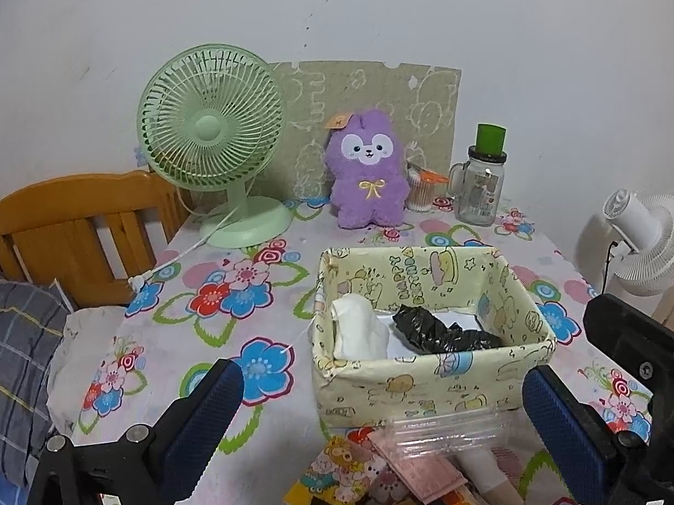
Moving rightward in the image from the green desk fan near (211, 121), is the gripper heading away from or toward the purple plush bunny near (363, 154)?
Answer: Toward.
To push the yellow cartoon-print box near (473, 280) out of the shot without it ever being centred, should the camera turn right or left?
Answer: Left.
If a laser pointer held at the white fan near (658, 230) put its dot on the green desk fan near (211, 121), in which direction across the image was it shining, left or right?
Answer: Left.
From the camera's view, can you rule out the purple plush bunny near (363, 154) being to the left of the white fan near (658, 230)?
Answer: No.
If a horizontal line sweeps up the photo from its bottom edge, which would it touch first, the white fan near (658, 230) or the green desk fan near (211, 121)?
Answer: The white fan.
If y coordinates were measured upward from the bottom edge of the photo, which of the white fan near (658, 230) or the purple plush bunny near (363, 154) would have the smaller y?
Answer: The white fan.
